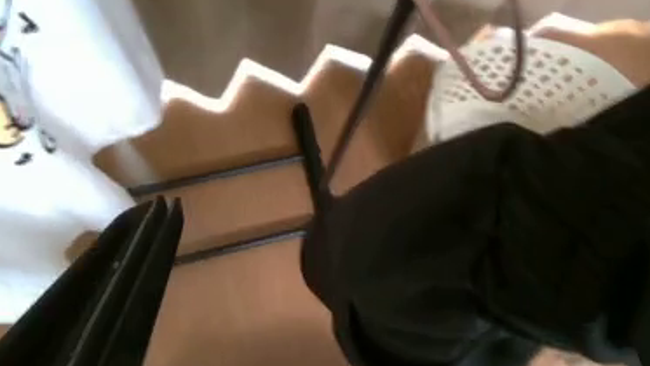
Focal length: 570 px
The distance between the lens and point <47, 236> is 69.4 cm.
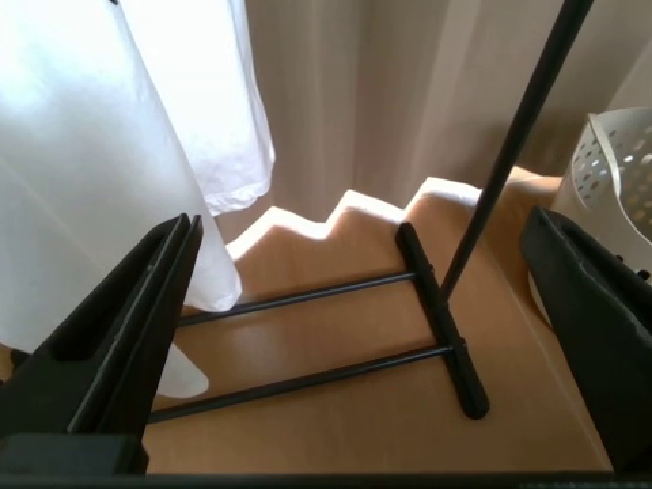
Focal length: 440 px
The distance between the lens and point <424, 184> is 106.1 cm.
